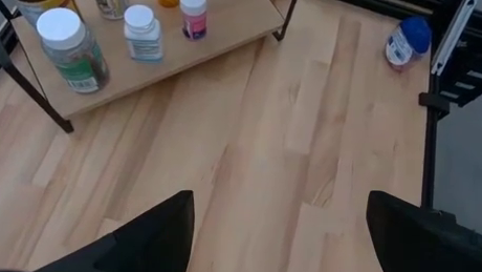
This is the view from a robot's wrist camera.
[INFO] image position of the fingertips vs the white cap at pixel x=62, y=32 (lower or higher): Lower.
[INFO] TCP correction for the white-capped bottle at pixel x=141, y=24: Left by 165mm, up by 59mm.
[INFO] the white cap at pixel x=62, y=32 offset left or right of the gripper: Left by 240mm.
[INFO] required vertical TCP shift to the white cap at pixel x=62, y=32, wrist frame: Up by 51mm.
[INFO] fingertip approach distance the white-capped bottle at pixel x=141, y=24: 392mm.
